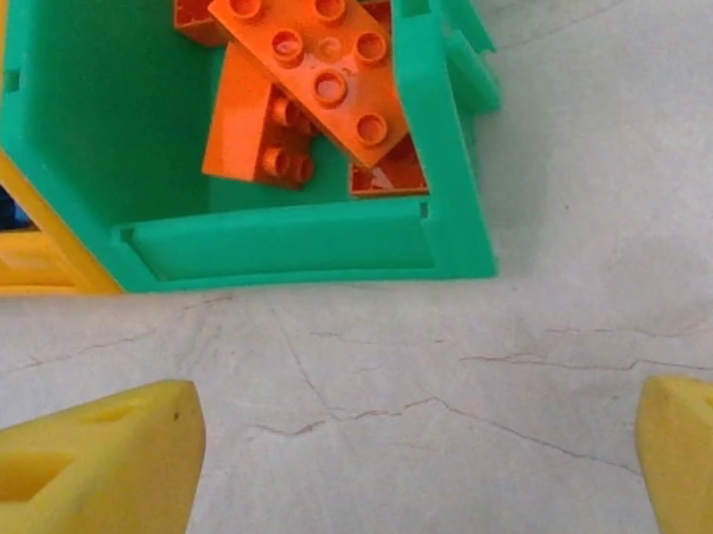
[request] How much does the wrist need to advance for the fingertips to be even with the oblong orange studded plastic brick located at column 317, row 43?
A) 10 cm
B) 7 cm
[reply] A
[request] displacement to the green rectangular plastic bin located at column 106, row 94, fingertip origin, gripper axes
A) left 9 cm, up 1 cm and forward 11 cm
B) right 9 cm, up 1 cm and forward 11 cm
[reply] A
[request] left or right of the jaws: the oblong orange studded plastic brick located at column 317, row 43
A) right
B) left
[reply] B
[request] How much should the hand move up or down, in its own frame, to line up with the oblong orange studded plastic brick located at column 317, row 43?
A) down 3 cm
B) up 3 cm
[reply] B
